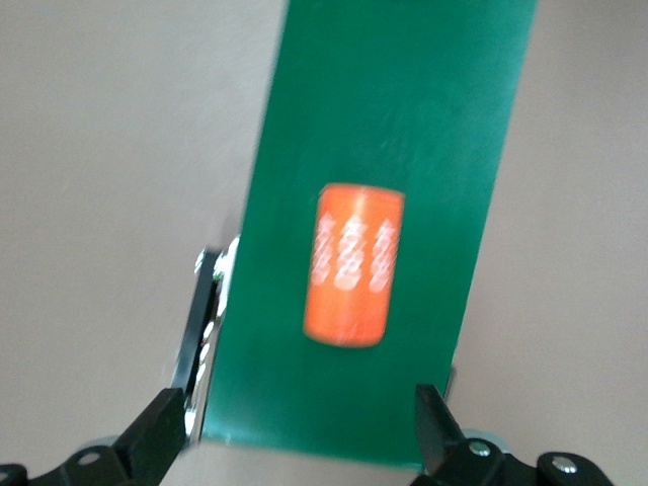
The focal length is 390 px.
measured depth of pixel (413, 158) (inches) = 9.4
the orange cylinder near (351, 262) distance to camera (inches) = 9.0
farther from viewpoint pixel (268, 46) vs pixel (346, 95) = pixel (268, 46)
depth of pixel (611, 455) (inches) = 13.5
